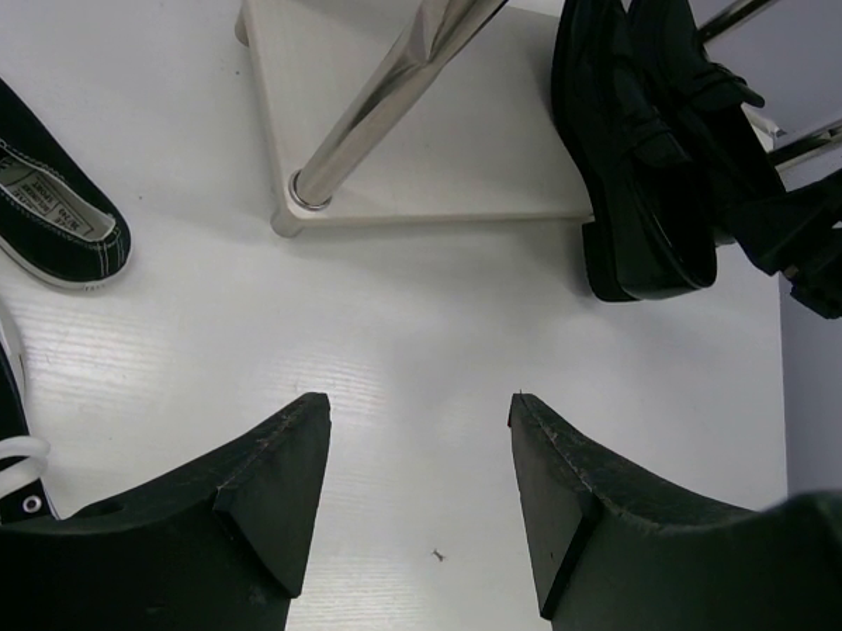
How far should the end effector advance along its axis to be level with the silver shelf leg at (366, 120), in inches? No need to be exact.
7 inches.

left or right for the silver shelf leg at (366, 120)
Left.

